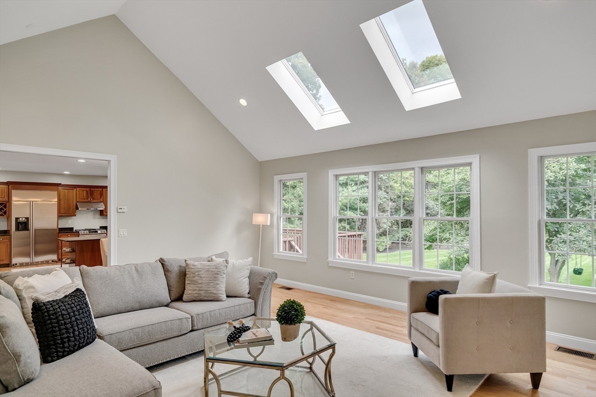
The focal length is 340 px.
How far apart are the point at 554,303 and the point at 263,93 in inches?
172

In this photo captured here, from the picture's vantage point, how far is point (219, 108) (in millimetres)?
5770

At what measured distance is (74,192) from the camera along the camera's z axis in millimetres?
9641

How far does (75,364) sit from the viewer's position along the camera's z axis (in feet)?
6.55

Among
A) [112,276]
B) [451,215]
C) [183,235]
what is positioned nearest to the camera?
[112,276]

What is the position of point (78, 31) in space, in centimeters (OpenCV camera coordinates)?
(-288, -220, 451)

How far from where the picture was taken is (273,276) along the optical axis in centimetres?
373

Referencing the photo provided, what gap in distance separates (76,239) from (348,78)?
6.67m

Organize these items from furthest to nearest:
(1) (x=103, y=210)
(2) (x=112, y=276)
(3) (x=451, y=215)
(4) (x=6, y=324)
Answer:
(1) (x=103, y=210) > (3) (x=451, y=215) > (2) (x=112, y=276) > (4) (x=6, y=324)

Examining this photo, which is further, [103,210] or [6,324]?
[103,210]

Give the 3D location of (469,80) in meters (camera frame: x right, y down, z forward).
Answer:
(1.79, -1.24, 3.58)

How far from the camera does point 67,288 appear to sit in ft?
8.04

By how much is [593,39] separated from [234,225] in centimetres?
534

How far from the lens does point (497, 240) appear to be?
13.0 feet

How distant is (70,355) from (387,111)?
397cm

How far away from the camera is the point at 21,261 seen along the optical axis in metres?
8.71

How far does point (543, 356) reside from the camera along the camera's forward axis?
260cm

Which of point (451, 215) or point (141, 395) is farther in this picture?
point (451, 215)

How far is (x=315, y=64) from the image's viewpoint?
13.7 feet

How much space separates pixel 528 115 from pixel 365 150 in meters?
2.11

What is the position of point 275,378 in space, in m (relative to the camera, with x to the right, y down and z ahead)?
(-0.19, 1.46, 2.78)

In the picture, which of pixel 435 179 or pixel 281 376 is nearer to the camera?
pixel 281 376

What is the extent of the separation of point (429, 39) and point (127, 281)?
3895 mm
